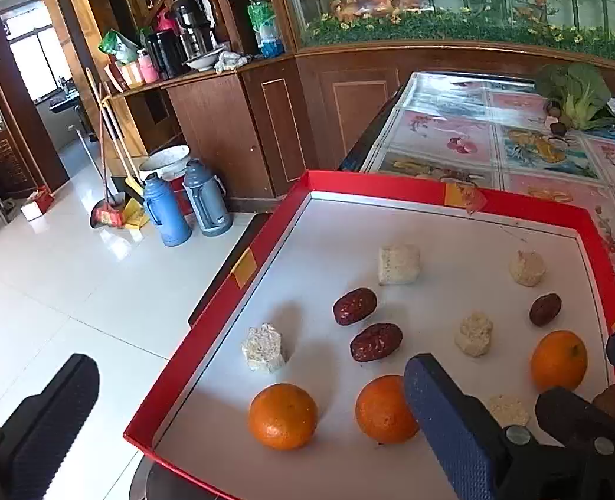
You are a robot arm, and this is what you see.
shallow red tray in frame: yes
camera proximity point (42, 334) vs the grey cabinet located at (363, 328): not found
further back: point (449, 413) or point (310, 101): point (310, 101)
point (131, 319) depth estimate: 1.306 metres
